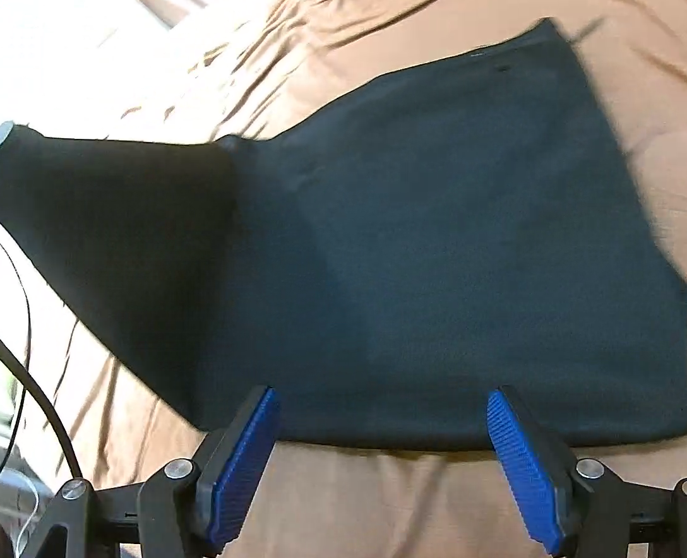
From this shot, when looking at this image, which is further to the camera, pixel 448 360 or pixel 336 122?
pixel 336 122

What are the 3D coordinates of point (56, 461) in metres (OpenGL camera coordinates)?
(-0.447, -0.267, -0.453)

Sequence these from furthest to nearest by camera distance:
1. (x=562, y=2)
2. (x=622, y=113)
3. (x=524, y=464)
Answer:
(x=562, y=2)
(x=622, y=113)
(x=524, y=464)

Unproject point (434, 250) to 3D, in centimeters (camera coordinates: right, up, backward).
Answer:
(4.6, 1.5, -20.5)

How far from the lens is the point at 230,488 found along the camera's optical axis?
7.5 centimetres

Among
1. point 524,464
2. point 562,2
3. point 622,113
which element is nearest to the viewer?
point 524,464

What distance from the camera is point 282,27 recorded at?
518mm

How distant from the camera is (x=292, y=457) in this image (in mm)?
233

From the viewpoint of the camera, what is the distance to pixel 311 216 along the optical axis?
270 millimetres

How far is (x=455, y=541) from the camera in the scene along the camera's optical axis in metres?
0.151

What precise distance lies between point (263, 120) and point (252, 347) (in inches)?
10.10

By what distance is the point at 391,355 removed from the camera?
199 millimetres

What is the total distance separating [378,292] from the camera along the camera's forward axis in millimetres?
217

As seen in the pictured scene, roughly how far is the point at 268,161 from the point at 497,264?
0.732 feet

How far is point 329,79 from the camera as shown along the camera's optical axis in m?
0.355

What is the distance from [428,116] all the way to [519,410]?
0.204 m

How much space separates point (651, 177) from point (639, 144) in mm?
22

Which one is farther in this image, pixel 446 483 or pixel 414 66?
pixel 414 66

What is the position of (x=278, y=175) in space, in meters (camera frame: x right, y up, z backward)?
(-0.052, 0.082, -0.313)

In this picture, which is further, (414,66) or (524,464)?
(414,66)

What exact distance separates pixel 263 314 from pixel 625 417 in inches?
8.50

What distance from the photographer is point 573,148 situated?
0.173 m

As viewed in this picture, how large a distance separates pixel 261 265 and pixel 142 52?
1.580 m
